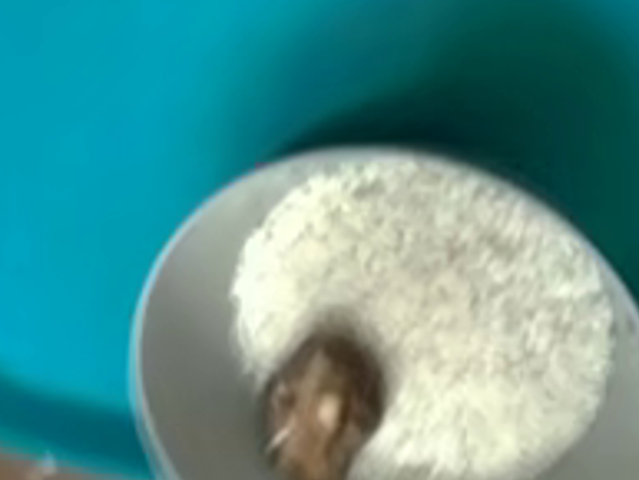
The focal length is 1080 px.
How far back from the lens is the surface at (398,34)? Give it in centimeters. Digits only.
26.0

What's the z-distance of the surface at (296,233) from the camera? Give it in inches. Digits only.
10.5

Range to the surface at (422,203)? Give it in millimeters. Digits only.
257

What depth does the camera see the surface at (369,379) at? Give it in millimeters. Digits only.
271

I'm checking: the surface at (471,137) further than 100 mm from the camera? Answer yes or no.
yes

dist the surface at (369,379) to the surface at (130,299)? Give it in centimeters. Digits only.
7.9

